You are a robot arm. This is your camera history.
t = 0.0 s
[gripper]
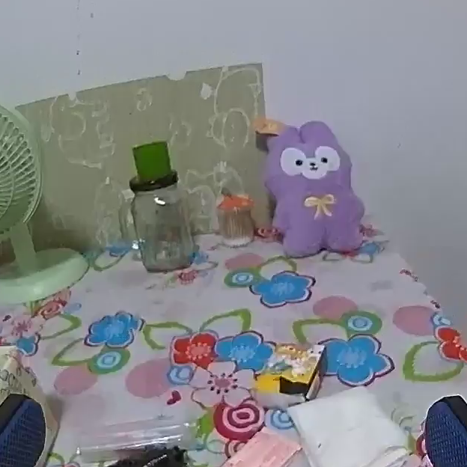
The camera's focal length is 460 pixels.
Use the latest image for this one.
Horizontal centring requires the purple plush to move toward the left.
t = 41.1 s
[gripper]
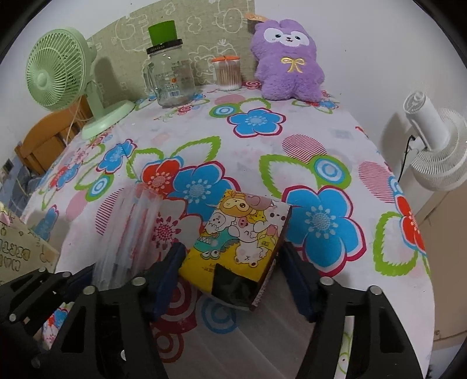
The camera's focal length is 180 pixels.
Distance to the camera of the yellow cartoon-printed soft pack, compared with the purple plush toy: closer.
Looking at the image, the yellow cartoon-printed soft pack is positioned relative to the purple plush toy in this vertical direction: down.
